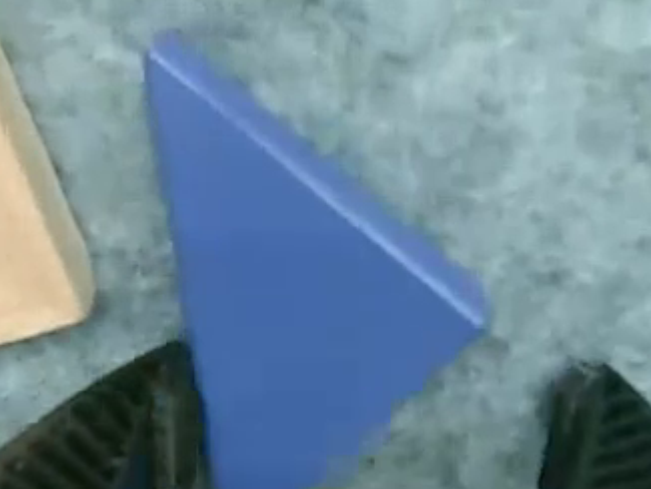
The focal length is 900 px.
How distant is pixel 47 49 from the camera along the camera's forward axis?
9.8cm

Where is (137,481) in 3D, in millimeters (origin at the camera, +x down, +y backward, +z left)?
(27, -102, 21)

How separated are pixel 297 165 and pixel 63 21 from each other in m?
0.031

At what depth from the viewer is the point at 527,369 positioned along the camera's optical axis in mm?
121

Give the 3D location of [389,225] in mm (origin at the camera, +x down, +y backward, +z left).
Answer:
(-2, -104, -7)

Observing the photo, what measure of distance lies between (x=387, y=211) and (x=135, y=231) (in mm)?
31

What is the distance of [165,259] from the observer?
112mm

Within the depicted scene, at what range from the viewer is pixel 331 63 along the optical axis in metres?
0.101

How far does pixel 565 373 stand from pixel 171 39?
0.066 m

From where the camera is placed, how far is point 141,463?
10.4cm

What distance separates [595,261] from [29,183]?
6.8 cm

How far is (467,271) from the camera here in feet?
0.367

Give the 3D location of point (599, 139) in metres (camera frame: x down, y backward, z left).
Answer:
(-0.012, -0.107, -0.031)

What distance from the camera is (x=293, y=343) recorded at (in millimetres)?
107

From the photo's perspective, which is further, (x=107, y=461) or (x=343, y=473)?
(x=343, y=473)

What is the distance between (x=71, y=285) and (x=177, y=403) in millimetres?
19

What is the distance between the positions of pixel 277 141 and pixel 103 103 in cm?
2.1

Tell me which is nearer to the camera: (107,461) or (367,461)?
(107,461)

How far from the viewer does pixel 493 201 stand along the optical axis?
4.32 inches

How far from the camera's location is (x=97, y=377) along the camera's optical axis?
4.69 inches
